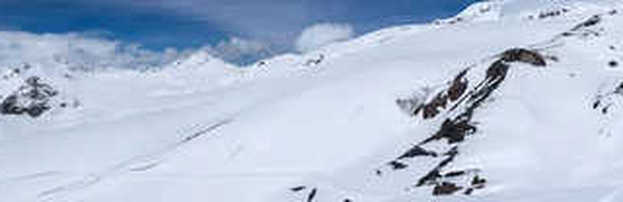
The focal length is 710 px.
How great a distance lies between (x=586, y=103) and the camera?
256ft

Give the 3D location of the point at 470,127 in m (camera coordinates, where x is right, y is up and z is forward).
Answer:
(16.26, -2.70, 73.51)

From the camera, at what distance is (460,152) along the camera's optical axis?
66.6 meters

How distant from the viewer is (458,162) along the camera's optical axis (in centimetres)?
6316

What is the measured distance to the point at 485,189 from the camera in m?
46.0

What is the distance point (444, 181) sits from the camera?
188 feet

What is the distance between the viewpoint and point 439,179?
59.9m

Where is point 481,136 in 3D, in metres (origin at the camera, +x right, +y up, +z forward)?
(16.61, -3.52, 69.96)

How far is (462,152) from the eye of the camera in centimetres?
6646

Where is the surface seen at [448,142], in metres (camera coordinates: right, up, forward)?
(14.12, -4.31, 73.78)

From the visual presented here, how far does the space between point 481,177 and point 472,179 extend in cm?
137

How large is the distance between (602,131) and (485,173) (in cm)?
1652

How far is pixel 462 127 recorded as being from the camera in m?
74.9

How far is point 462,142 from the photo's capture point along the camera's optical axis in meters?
70.7
